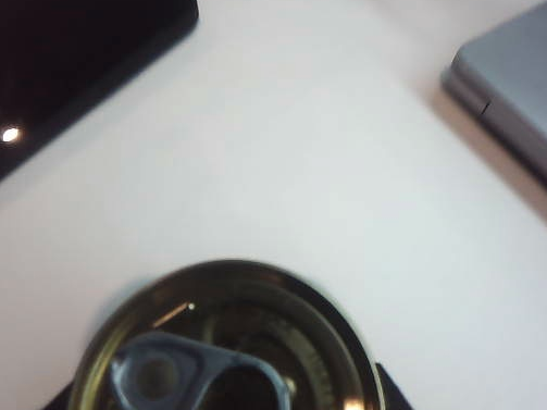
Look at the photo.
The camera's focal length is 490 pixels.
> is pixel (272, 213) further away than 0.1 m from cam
yes
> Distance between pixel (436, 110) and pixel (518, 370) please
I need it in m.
0.106 m
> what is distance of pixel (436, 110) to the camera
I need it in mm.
209 mm
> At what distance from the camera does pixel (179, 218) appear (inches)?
7.2 in
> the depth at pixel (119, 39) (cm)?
21.0 cm
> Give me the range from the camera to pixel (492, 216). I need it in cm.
18.6 cm
